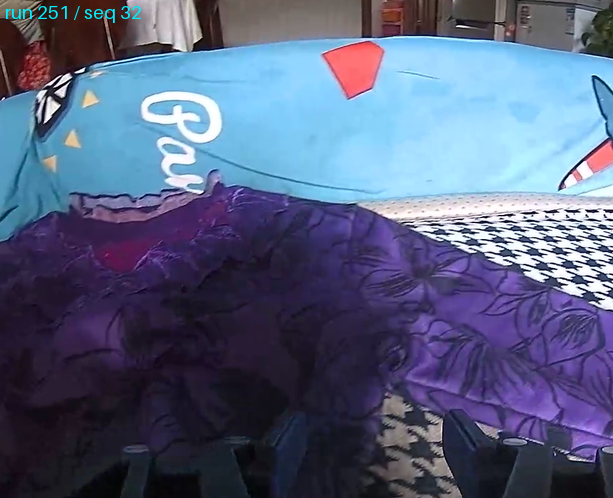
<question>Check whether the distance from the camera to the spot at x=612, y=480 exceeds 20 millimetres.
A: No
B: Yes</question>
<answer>B</answer>
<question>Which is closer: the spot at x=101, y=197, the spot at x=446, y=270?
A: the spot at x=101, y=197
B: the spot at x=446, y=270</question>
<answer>B</answer>
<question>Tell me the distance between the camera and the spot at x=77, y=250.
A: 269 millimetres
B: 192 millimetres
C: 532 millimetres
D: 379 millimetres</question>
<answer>D</answer>
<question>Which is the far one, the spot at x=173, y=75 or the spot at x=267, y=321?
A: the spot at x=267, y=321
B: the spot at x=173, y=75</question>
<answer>B</answer>
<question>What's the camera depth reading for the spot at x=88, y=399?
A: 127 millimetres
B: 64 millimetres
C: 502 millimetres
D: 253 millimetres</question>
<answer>D</answer>
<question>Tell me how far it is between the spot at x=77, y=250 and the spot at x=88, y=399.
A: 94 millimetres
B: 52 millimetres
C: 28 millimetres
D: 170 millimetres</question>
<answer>D</answer>
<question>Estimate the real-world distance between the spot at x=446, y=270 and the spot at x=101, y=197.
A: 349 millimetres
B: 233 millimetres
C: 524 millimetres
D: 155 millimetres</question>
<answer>A</answer>
